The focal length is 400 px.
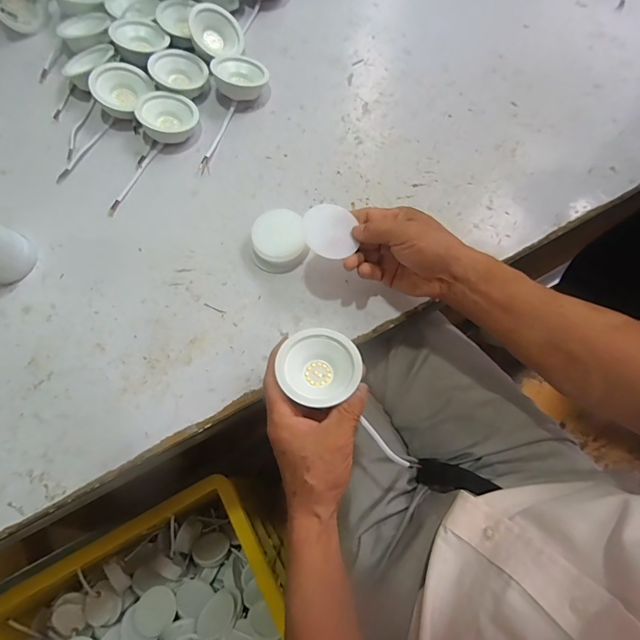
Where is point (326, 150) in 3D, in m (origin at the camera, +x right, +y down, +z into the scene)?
(0.008, -0.210, 0.494)

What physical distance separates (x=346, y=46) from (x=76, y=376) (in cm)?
54.3

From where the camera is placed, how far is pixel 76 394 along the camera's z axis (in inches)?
15.41

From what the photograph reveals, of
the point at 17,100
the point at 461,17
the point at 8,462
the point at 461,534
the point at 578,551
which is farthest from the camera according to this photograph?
the point at 461,17

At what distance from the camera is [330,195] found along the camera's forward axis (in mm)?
473

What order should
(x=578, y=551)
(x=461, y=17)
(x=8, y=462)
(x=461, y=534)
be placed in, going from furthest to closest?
(x=461, y=17) → (x=8, y=462) → (x=461, y=534) → (x=578, y=551)

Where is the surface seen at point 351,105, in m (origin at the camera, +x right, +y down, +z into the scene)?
(0.041, -0.282, 0.522)

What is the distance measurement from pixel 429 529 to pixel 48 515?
34.3 centimetres

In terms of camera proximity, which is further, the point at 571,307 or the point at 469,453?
the point at 469,453

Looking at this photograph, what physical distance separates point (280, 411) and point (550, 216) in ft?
1.267

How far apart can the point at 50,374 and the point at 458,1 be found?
74.2cm

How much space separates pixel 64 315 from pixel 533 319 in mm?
460

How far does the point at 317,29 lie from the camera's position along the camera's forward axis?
568mm

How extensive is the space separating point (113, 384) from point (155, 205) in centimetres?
20.8

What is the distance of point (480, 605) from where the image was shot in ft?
0.918

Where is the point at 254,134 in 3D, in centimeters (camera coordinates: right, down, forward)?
(-8.4, -23.6, 50.6)

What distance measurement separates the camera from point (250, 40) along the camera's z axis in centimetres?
56.4

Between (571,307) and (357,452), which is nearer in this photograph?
(571,307)

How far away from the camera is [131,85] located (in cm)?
50.2

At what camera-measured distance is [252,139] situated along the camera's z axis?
1.646 feet

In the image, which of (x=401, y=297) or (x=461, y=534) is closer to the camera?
(x=461, y=534)

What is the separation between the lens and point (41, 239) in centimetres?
44.8

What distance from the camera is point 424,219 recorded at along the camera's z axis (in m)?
0.362
